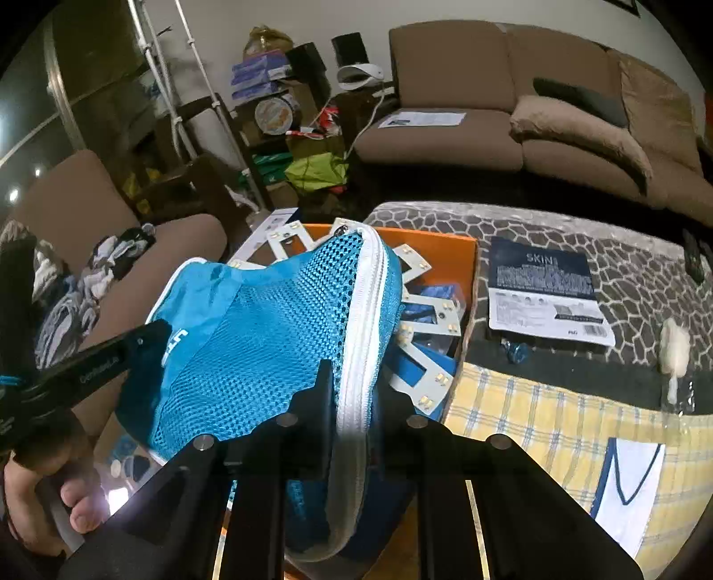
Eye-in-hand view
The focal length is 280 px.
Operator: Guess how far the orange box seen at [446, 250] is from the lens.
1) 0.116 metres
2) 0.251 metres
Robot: 2
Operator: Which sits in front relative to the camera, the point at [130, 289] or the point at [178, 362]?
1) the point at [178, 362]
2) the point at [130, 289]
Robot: 1
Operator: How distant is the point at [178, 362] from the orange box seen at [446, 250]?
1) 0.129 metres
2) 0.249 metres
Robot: 2
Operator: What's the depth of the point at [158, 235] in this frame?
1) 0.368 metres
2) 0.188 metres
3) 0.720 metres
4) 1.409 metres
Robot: 3
